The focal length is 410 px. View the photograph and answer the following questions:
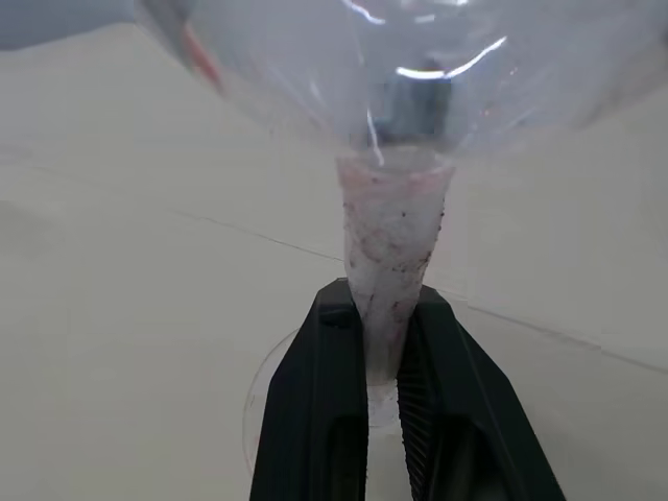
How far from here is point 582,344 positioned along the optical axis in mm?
182

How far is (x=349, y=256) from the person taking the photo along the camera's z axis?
2.80 inches

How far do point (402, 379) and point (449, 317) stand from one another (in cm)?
1.5

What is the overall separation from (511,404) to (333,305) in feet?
0.107

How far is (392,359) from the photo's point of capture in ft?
0.252

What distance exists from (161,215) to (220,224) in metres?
0.045

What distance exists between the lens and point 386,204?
0.066 m

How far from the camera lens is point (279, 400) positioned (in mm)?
61

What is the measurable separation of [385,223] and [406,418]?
0.038 m

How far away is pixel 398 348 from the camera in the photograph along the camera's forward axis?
0.076 metres

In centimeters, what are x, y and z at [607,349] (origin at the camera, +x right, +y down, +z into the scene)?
(12.2, 4.3, 18.0)

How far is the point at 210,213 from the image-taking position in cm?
27.0

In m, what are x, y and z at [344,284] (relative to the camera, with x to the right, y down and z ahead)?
(0.003, 0.007, 0.085)

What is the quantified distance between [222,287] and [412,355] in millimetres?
160

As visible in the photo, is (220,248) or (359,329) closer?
(359,329)

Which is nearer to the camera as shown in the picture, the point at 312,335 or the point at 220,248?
the point at 312,335

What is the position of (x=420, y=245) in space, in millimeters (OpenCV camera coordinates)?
(14, -1, 65)

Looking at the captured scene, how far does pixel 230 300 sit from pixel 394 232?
0.162 m

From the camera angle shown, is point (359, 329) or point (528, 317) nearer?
point (359, 329)

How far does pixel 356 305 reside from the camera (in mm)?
74

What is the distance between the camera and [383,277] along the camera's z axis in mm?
67
